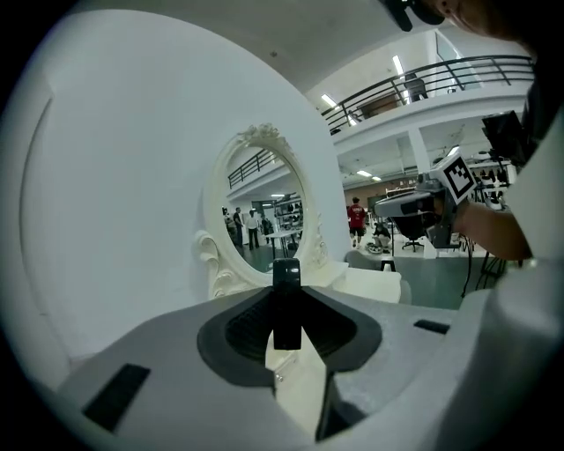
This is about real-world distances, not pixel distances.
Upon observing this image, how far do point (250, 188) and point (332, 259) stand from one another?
2.310 feet

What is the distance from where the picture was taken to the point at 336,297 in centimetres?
8.2

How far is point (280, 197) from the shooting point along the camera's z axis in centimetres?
61.3

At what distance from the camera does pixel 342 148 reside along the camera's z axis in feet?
8.733

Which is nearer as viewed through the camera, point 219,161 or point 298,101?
point 219,161

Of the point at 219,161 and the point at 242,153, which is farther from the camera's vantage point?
the point at 242,153

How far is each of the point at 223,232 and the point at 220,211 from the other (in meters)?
0.063

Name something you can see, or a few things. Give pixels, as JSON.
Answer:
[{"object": "railed balcony", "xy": [441, 76]}]

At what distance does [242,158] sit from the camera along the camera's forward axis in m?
0.473

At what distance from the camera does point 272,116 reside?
604 millimetres

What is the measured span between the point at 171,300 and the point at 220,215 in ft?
1.052

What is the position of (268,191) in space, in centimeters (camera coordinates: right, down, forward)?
(-6.5, -13.9, 56.3)

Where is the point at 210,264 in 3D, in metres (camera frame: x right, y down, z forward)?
(-0.216, 0.122, 0.355)

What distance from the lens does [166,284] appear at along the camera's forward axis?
306 mm

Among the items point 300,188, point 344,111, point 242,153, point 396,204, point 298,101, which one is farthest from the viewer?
point 344,111

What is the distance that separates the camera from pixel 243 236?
458mm

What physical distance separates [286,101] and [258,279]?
3.444ft

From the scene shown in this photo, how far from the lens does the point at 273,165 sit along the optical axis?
0.590m
